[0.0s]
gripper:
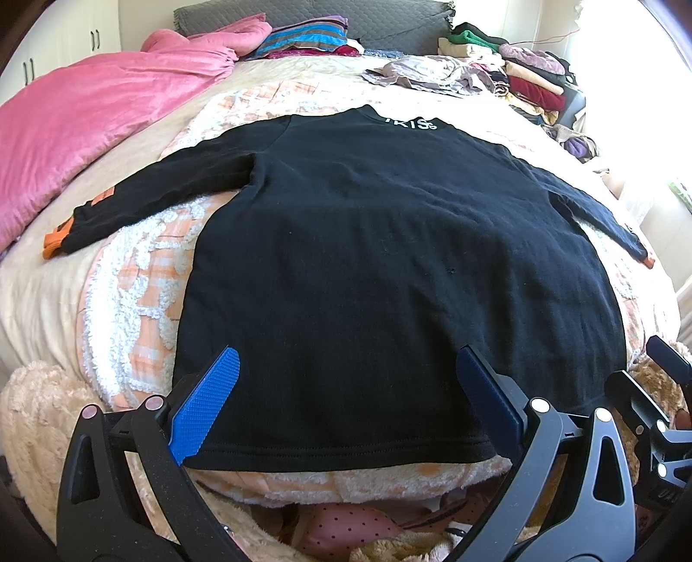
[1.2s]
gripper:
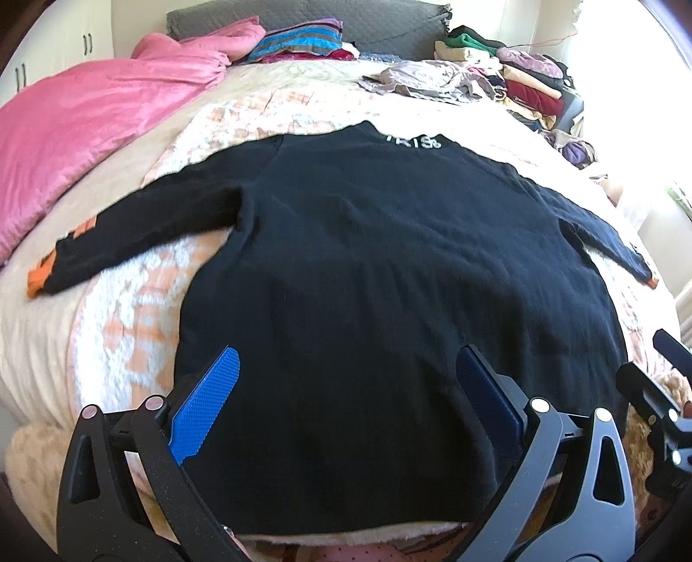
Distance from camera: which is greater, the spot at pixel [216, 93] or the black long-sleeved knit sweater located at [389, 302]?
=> Farther: the spot at pixel [216, 93]
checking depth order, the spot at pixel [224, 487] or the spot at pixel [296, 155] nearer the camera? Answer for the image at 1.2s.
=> Closer: the spot at pixel [224, 487]
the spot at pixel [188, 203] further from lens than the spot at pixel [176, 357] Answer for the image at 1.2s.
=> Yes.
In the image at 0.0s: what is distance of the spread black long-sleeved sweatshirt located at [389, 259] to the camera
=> Approximately 185mm.
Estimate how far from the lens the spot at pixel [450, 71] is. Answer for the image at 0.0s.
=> It's 698mm away.
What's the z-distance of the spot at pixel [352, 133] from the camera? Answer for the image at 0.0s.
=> It's about 321mm away.
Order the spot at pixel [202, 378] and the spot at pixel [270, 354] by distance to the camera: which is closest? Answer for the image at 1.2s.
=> The nearer one is the spot at pixel [202, 378].
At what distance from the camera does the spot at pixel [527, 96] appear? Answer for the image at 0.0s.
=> Close to 1157mm.
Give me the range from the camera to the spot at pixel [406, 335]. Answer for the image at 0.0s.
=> Roughly 160mm from the viewpoint.
